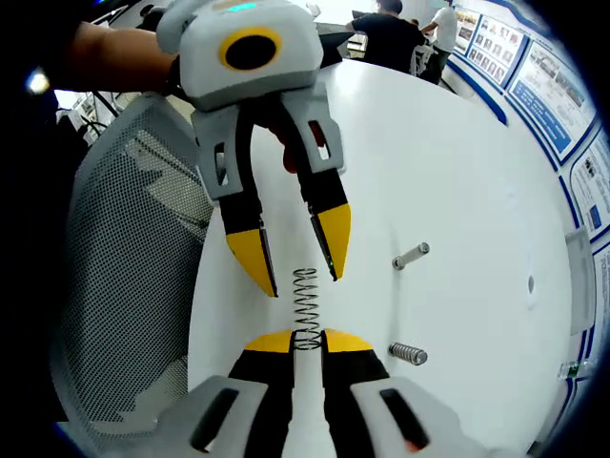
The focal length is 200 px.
Which is closer to where the photo was taken from, the spot at pixel (273, 258) or the spot at pixel (255, 89)?
spot at pixel (255, 89)
Verify: the spot at pixel (433, 116) has smaller depth from the camera than the spot at pixel (386, 247). (yes/no)
no
What distance separates the spot at pixel (159, 307) from the camera (cm)? Leave out the unit.
17.9
Tell me how far into the scene the spot at pixel (476, 219) sits, measured from the camera. Use cm. Leave out the unit.
24.6
Measure the spot at pixel (386, 247) to the spot at pixel (255, 89), straight line. Use cm. Leave out the unit.
20.4
Camera distance of the spot at pixel (266, 348) (cm)? Leave out the unit.
7.9
How far is the spot at pixel (476, 219) away from the spot at pixel (159, 307) (cm)? Leave out the unit.
46.8
